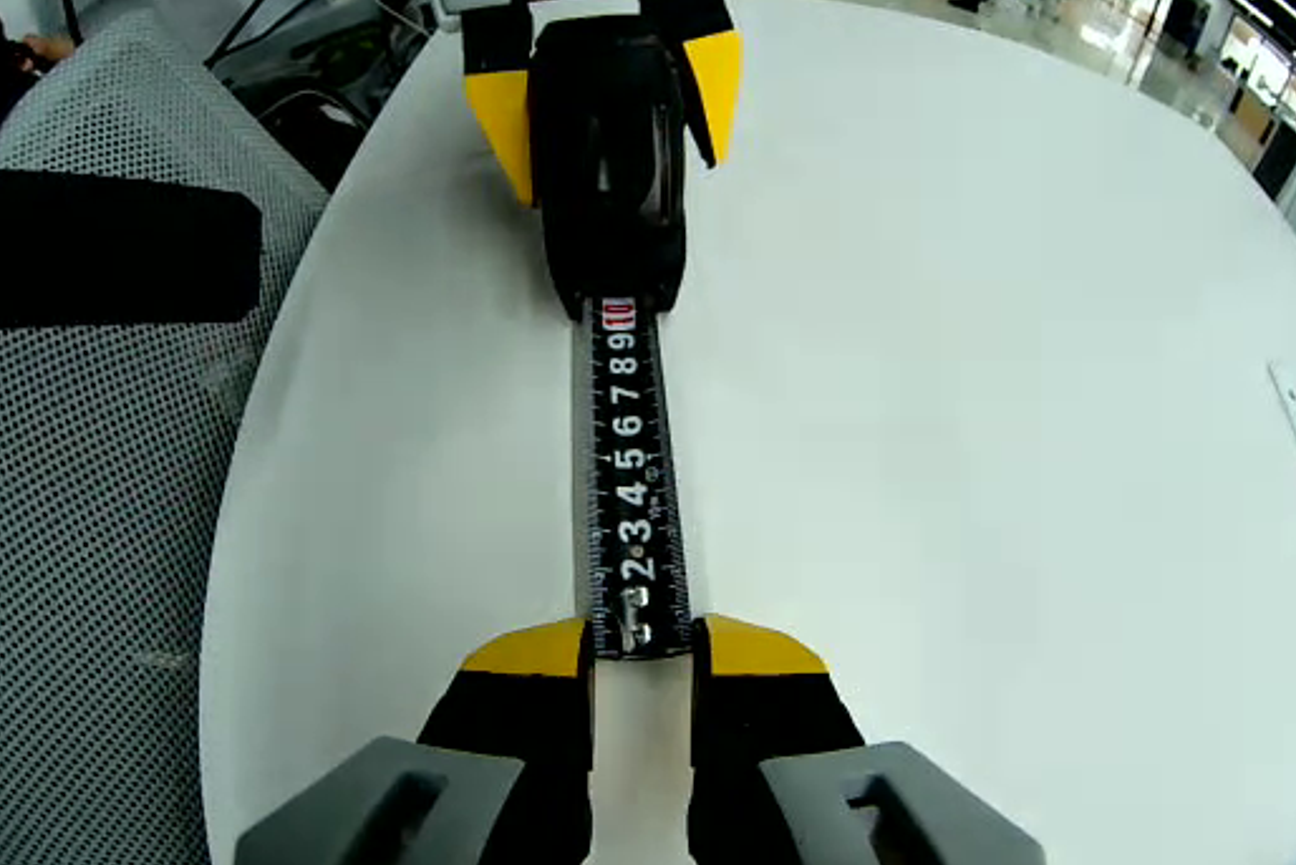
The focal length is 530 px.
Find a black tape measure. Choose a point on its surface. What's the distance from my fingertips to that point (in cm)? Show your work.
Where the fingertips would meet: at (661, 598), depth ≈ 12.5 cm
Black tape measure: at (641, 616), depth ≈ 11.4 cm
Forward = object depth - fingertip depth = 11.4 - 12.5 = -1.1 cm
Right of the fingertips ≈ -0.5 cm
Down from the fingertips ≈ -0.1 cm
Total distance = √(forward² + right² + down²) = √((-1.1)² + (-0.5)² + (-0.1)²) = 1.2 cm
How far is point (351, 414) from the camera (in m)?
0.157
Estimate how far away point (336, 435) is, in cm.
15.3
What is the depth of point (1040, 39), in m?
2.489
